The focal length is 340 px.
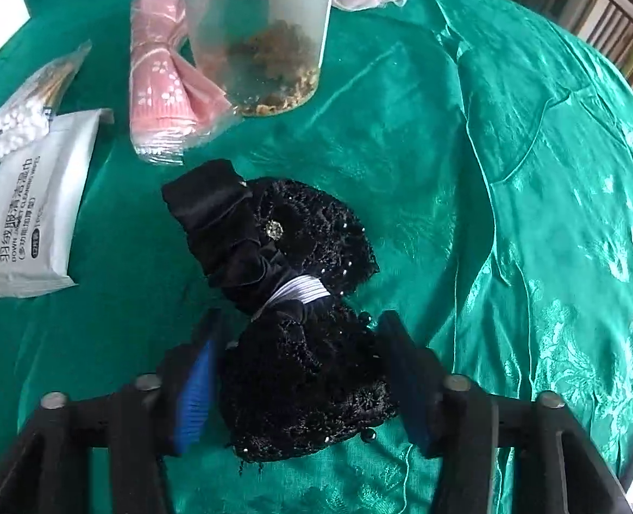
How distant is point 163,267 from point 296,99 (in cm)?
12.8

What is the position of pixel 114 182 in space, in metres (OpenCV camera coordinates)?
(-0.114, -0.041, 0.161)

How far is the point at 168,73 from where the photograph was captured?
159mm

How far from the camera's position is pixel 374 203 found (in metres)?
0.17

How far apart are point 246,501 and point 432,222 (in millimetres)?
167

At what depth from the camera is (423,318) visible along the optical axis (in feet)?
0.51

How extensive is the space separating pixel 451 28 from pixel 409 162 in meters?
0.21

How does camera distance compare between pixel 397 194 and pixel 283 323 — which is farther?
pixel 397 194

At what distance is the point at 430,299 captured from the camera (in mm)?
159

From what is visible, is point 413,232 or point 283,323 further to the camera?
point 413,232

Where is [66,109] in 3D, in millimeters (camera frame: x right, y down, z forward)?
(-191, -110, 182)

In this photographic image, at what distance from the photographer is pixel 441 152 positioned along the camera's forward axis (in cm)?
19.5

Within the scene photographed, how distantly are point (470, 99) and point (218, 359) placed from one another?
250mm

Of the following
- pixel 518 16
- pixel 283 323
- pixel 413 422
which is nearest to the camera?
pixel 413 422

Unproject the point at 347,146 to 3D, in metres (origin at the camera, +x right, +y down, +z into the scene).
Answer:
(0.019, -0.065, 0.188)

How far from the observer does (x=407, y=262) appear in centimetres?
16.5

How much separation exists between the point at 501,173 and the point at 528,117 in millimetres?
92

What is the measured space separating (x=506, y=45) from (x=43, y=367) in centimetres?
49.6

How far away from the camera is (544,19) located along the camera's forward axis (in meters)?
0.37

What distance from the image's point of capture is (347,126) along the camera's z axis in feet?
0.64

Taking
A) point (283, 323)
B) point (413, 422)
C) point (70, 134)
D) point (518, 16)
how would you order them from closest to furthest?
point (413, 422), point (283, 323), point (70, 134), point (518, 16)

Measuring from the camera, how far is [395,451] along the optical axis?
12.9 cm

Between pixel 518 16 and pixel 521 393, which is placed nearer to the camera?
pixel 521 393
